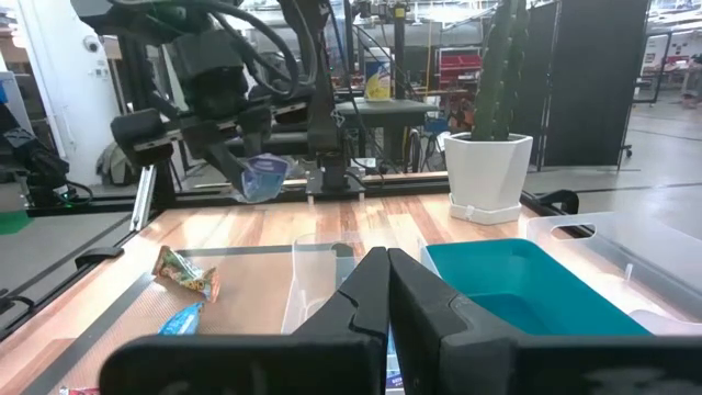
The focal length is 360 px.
**what's the side-to-side gap from the fingers to the teal tub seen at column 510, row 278
(in millimeters) Tell me briefly.**
172 mm right or so.

**What forward advance puts the fingertips level with the teal tub in millimeters? Tell me briefly.**
254 mm.

**From the end effector's own viewpoint, up or down to point at the teal tub? Tell me briefly.**
In the picture, down.

